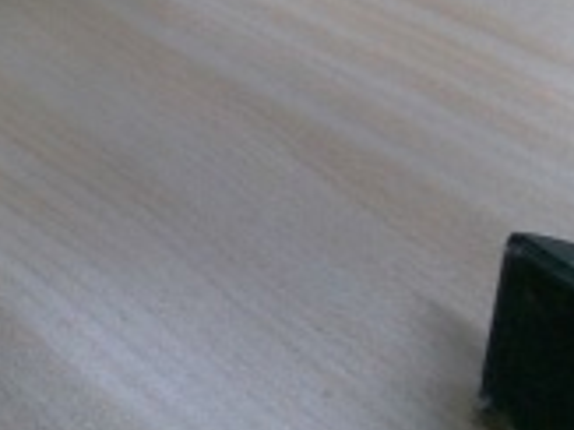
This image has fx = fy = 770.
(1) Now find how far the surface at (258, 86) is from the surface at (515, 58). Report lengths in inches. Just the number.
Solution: 1.9
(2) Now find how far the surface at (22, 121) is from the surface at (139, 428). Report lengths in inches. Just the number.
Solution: 2.2
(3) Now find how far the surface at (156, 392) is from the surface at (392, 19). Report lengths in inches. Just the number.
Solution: 3.4
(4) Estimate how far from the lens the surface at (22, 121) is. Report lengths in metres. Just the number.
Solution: 0.125
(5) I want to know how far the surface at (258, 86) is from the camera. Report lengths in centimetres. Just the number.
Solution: 13.9
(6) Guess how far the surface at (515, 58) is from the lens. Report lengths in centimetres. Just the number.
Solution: 15.3
